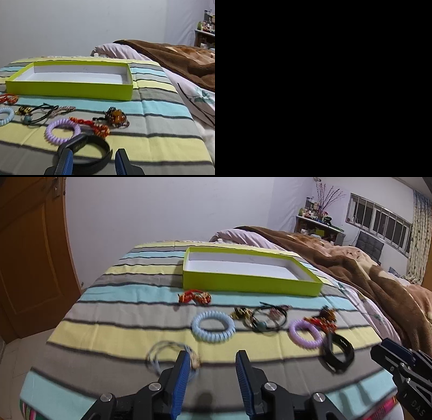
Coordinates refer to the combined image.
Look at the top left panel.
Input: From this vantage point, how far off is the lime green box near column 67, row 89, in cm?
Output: 30.9 cm
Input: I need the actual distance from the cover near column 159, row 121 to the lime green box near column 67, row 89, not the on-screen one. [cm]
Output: 18.1 cm
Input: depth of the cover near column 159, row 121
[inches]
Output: 10.1 in
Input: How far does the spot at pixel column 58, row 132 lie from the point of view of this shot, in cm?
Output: 21.9 cm
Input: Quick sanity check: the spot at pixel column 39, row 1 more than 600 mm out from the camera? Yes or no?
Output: yes
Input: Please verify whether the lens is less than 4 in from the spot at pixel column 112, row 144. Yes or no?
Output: no
